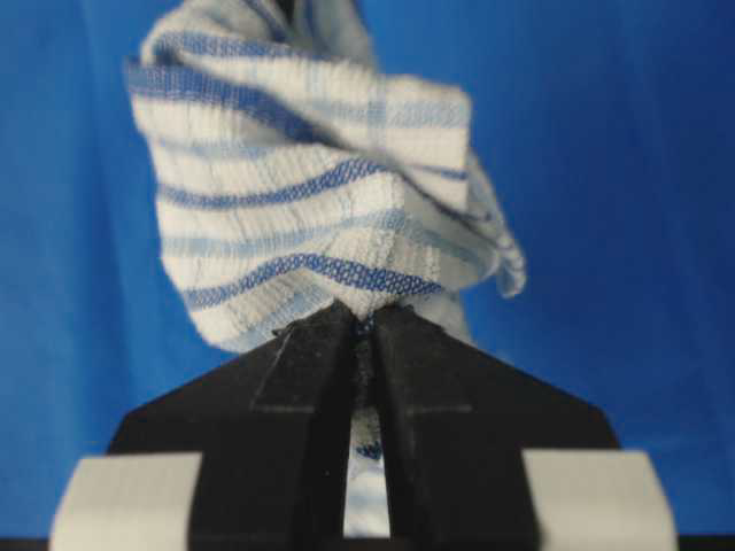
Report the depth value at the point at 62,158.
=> 14.4 in
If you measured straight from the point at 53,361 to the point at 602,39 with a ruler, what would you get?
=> 12.6 in
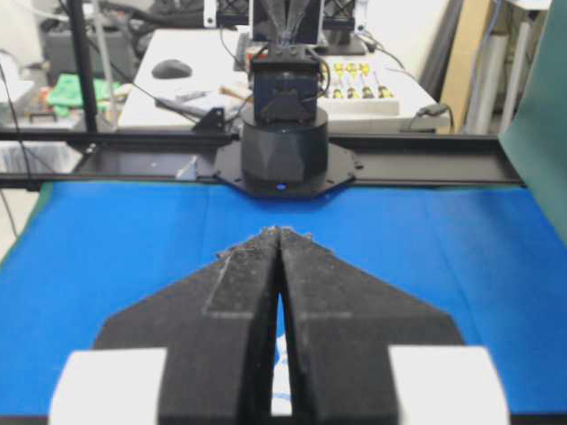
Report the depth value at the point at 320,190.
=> 28.9 in
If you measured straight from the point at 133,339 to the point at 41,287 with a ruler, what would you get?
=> 21.2 in
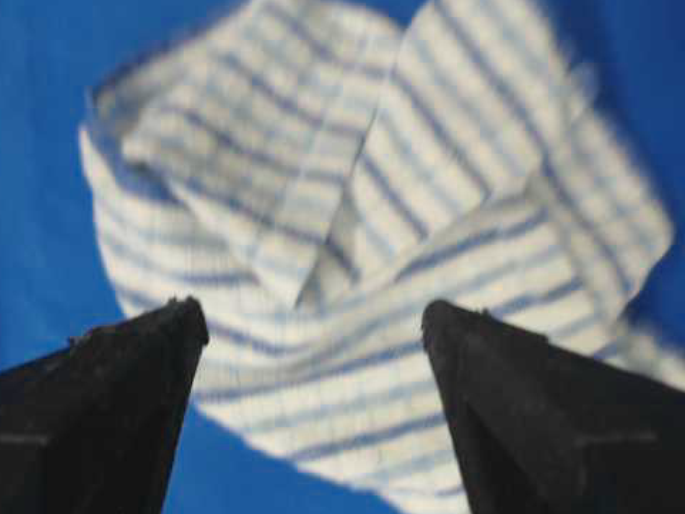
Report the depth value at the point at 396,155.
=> 13.4 in
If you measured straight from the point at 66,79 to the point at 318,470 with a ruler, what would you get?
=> 6.7 in
